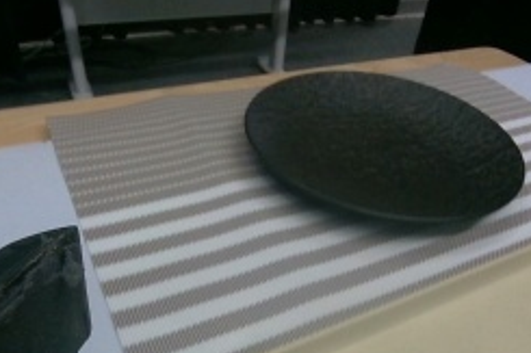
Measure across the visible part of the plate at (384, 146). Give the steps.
Physical span ~ 20.5 cm
Edges: (245, 112), (523, 181)
Span in the image = sqrt((523 - 245)**2 + (181 - 112)**2) = 286 px
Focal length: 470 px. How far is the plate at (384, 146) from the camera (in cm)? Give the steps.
Depth = focal length * physical span / span in the image = 470 * 20.5 / 286 = 33.7 cm
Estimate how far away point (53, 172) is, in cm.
31.9
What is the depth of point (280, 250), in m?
0.283
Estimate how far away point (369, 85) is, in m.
0.424
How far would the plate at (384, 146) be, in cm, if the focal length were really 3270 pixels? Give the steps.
Depth = focal length * physical span / span in the image = 3270 * 20.5 / 286 = 234.4 cm
